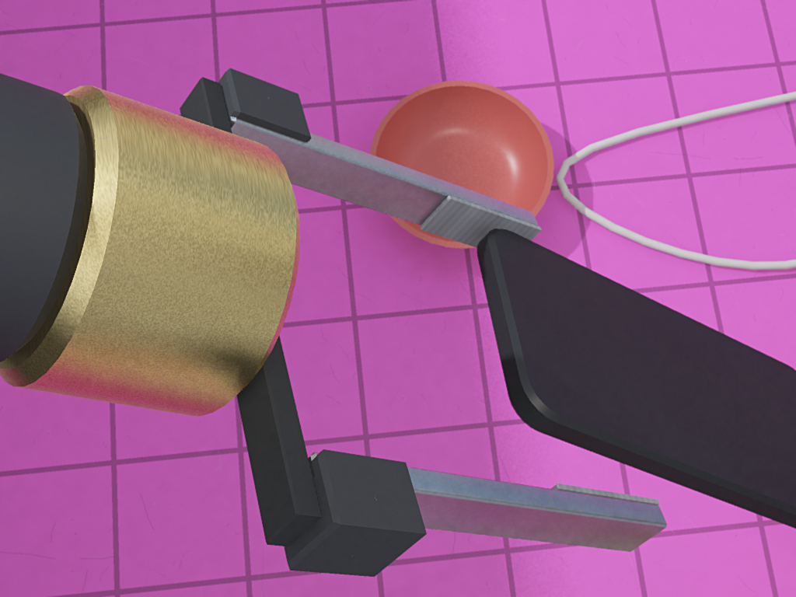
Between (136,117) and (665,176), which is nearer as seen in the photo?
(136,117)

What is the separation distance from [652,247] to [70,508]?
0.31 meters

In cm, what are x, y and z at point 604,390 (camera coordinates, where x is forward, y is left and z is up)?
(30.6, -5.5, -2.5)

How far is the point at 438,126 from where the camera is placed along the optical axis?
1.925ft

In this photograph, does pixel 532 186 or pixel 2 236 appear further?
pixel 532 186

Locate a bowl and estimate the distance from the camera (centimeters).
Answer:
[469,144], 58.7 centimeters

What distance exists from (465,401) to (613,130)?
164 mm

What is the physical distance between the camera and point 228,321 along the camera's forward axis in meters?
0.22

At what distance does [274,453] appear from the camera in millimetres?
219

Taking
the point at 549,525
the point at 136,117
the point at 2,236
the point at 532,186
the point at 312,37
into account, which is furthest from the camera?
the point at 312,37

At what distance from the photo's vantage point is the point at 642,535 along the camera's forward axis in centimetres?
27.9

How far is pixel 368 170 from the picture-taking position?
30.0cm

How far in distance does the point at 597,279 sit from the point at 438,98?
0.26 m

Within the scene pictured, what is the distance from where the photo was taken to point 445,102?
582mm

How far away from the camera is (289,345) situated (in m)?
0.56

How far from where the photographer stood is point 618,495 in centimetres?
27.4

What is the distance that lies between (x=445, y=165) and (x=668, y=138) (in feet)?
0.39

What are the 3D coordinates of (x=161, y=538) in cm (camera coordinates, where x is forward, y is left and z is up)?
(52.5, 10.8, -10.9)
